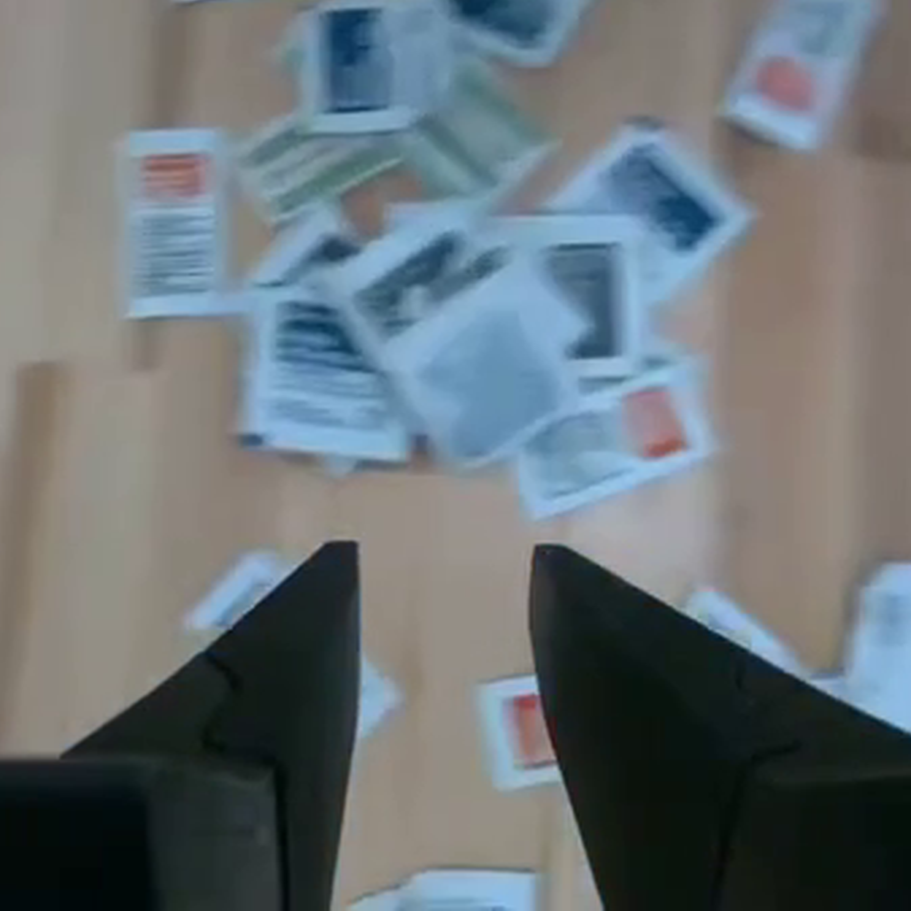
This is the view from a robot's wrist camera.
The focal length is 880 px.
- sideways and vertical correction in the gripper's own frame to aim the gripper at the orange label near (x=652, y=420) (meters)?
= right by 0.079, then down by 0.039
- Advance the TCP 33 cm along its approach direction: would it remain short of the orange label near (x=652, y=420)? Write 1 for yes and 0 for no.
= 0
